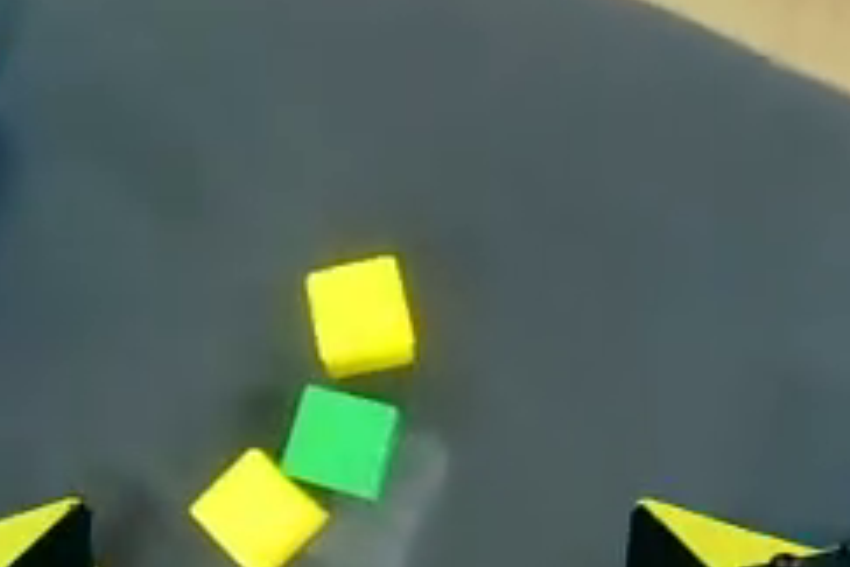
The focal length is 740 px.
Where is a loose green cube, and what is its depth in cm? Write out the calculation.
Location: (337, 442)
Edge pixels: (291, 426), (391, 459)
Span in the image = √((391 − 291)² + (459 − 426)²) = 105 px
True span ≈ 3.2 cm
Depth = focal length × true span / span in the image = 740 × 3.2 / 105 = 22.6 cm
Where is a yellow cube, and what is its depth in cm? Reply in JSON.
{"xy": [253, 509], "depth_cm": 21.4}
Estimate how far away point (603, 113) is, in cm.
29.2
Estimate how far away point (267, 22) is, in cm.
32.1
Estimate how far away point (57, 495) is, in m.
0.24
